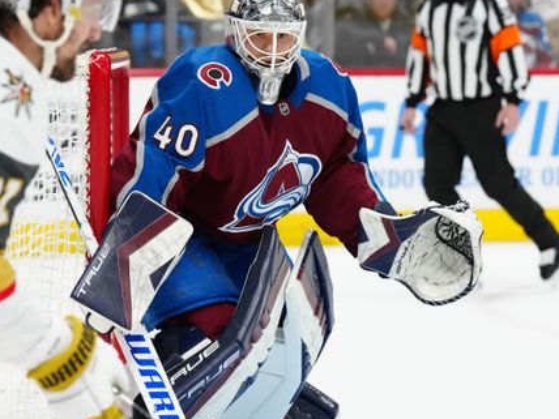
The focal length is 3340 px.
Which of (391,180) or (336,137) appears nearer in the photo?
(336,137)

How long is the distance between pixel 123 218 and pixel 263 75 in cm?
42

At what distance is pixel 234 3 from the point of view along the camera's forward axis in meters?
6.52

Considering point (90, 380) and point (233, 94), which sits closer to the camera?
point (90, 380)

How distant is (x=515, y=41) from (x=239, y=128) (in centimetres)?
596

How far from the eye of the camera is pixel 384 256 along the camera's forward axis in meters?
6.81

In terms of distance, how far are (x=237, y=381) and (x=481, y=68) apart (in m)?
6.17

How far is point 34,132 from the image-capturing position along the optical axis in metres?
4.19

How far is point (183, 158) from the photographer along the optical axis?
635 centimetres

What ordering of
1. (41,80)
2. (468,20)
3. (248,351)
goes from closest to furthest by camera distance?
(41,80)
(248,351)
(468,20)

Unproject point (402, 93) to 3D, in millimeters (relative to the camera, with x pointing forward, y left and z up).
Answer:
(14326, -529, 498)

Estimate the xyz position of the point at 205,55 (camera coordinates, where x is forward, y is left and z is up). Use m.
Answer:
(6.48, 0.14, 0.30)

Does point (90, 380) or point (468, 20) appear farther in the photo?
point (468, 20)

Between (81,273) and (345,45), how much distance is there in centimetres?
835

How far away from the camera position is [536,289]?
40.6 feet

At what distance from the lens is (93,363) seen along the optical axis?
4.40 metres

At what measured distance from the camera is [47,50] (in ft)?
14.1

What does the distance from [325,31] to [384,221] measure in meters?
8.23

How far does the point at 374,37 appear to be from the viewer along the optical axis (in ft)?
49.3

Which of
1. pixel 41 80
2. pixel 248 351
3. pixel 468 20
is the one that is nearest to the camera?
pixel 41 80

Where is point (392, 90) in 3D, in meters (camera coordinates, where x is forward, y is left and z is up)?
(14.31, -0.48, 0.51)

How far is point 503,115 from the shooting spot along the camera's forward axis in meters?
12.3

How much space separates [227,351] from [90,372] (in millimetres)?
1954
